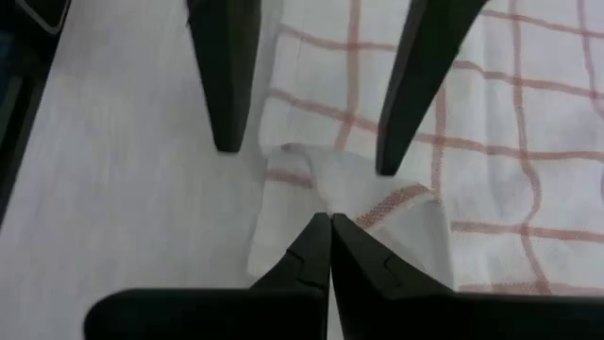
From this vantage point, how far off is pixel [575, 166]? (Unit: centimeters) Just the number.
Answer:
19.5
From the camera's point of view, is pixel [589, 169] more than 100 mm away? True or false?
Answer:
true
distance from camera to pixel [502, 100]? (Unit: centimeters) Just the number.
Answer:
20.3
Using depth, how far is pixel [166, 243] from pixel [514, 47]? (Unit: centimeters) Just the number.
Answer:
26.7
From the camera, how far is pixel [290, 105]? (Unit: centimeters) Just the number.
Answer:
18.5
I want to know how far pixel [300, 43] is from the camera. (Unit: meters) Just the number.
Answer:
0.197
